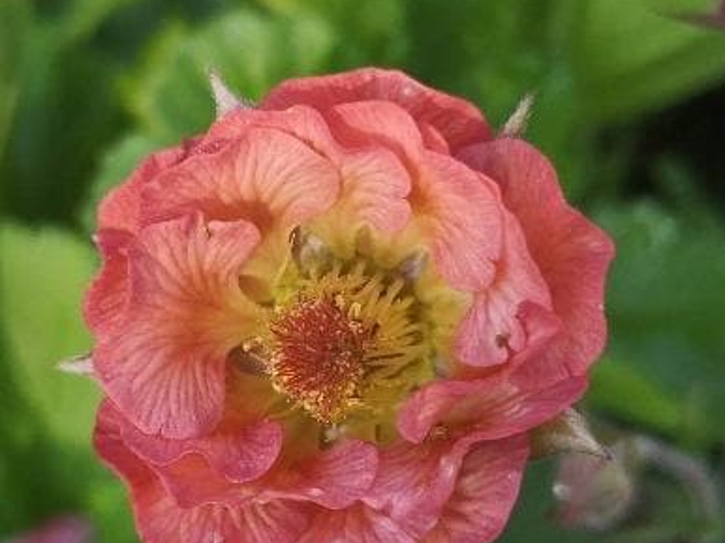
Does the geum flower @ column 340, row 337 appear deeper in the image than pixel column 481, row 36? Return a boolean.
false
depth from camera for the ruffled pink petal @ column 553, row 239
I'd estimate 6.5 inches.
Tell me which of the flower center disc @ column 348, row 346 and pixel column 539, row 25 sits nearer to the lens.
The flower center disc @ column 348, row 346 is nearer the lens.
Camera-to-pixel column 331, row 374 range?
The camera is 6.9 inches from pixel column 331, row 374.
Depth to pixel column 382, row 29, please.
Roughly 9.7 inches.
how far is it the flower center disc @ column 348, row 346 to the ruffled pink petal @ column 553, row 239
Roughly 0.8 inches.
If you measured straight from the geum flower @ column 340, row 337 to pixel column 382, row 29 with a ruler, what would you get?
Around 3.0 inches.
